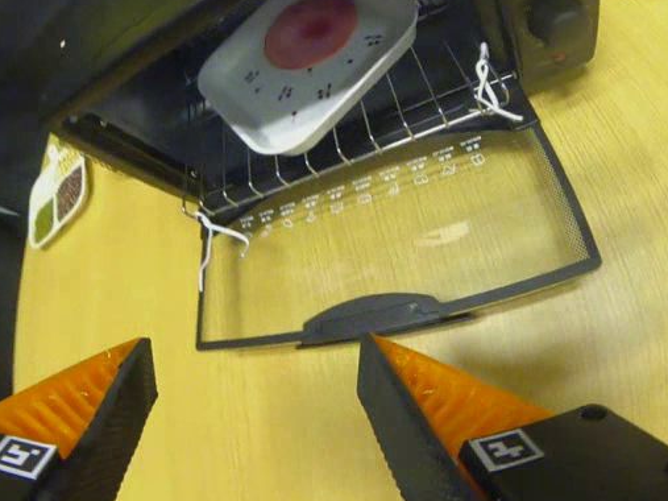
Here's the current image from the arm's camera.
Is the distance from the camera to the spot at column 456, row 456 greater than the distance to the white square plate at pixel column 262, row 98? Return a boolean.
False
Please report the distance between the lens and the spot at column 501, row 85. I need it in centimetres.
23.1 cm
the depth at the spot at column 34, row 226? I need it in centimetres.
50.9 cm
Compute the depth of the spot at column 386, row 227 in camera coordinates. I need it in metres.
0.303 m
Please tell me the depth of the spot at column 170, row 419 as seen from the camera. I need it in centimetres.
33.3 cm
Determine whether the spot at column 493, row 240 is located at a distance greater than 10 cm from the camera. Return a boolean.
True
